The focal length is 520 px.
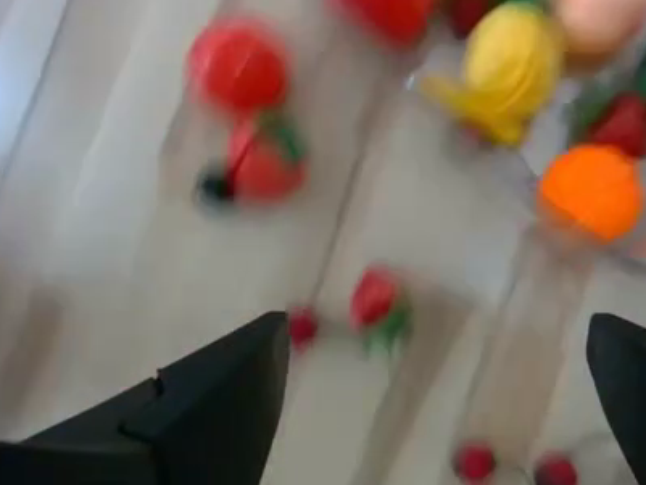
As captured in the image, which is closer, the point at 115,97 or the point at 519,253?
the point at 519,253

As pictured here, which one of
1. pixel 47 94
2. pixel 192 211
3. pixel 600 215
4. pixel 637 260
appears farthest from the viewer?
pixel 47 94

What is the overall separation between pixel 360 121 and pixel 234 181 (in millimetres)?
80

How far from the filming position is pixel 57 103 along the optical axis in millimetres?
349

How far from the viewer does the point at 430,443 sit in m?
0.281

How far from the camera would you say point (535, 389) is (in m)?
0.272

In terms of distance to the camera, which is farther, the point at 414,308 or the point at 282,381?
the point at 414,308

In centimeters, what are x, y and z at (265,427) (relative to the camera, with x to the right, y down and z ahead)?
(-1.0, 3.2, 9.3)

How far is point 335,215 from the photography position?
305 millimetres

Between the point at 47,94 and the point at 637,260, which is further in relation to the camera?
the point at 47,94

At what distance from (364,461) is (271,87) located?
0.212 meters

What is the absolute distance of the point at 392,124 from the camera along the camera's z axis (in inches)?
11.96

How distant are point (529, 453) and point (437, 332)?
0.081m

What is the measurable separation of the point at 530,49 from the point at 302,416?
23.1cm

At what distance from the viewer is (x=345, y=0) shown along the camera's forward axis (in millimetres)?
269

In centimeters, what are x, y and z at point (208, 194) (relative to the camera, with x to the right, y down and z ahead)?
(-6.2, -2.7, 30.2)

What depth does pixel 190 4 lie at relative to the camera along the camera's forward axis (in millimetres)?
339

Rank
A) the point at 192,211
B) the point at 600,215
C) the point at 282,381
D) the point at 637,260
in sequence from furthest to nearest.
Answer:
the point at 192,211
the point at 637,260
the point at 600,215
the point at 282,381

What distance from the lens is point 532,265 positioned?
0.915 ft

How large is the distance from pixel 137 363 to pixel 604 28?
320mm

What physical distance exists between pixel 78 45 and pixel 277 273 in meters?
0.196

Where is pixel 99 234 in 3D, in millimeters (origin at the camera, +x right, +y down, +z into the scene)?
(-133, -5, 334)

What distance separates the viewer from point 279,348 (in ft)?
0.326
